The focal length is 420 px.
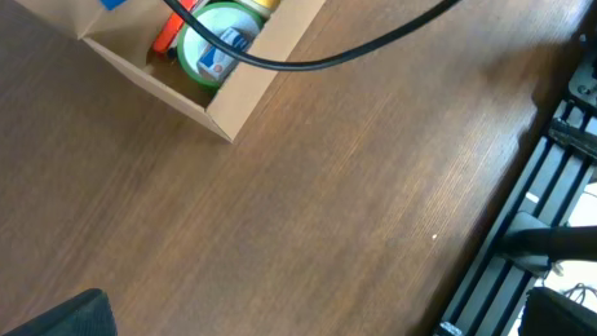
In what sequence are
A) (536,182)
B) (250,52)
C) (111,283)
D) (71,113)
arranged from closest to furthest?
(250,52), (536,182), (111,283), (71,113)

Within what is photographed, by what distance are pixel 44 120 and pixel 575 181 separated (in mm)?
555

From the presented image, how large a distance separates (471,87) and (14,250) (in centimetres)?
50.6

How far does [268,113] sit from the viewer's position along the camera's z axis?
0.450 metres

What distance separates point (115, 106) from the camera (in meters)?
0.464

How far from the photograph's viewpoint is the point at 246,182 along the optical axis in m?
0.440

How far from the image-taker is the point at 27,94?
0.474m

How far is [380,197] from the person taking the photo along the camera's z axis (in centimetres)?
42.7

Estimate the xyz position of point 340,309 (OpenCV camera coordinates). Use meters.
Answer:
(0.042, 0.139, 0.413)

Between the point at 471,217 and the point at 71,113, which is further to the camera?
the point at 71,113

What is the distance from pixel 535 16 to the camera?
0.447m

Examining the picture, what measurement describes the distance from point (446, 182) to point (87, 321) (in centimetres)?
39.0

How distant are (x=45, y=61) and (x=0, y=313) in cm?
26.9

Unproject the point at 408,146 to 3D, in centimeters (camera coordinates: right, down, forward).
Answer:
(11.6, -2.2, 43.4)

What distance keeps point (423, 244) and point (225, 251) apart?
0.199 m

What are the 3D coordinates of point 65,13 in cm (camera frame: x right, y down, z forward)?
(-20.2, -13.4, 37.1)

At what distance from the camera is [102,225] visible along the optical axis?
1.453 ft

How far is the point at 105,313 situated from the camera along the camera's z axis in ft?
0.316

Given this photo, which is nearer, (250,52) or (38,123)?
(250,52)

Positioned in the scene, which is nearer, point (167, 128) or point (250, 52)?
point (250, 52)

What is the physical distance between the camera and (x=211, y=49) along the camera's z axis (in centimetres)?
44.9

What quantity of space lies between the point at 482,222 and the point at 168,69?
367 millimetres

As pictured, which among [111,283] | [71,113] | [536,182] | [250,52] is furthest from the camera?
[71,113]
